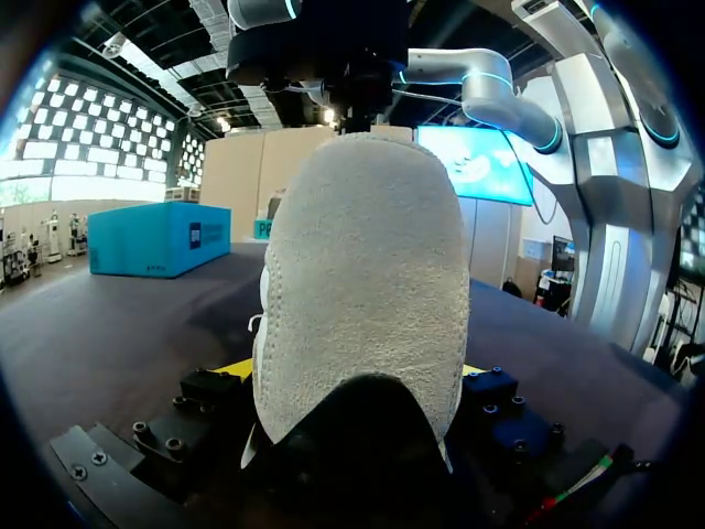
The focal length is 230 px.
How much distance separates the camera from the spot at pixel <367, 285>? The depth of the spot at pixel <367, 285> is 6 centimeters.
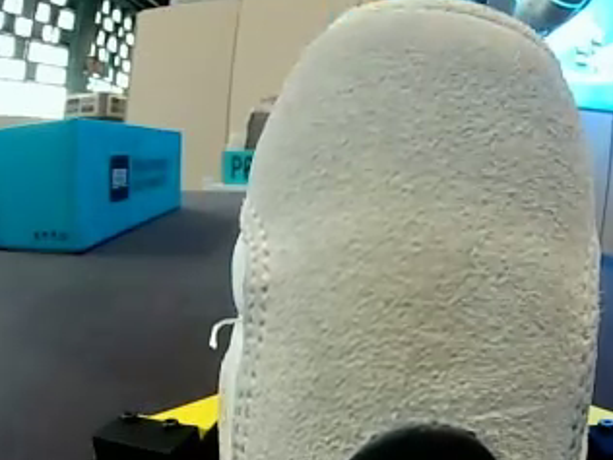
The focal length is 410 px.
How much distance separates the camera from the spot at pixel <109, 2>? The depth of the spot at pixel <109, 2> is 579 centimeters.
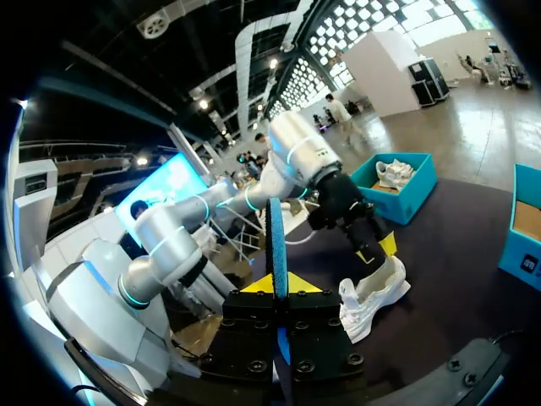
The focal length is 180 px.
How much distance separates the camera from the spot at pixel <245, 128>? The depth of the spot at pixel <245, 128> is 725 centimeters.
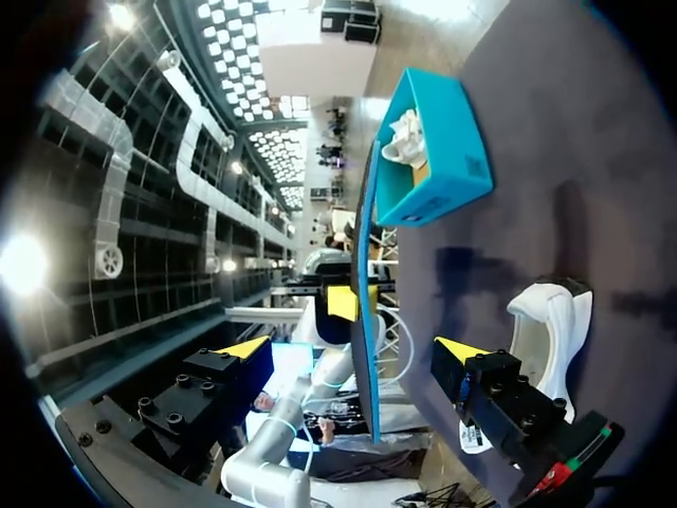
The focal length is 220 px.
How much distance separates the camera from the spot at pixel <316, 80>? The depth of the spot at pixel <316, 80> is 427 centimeters.
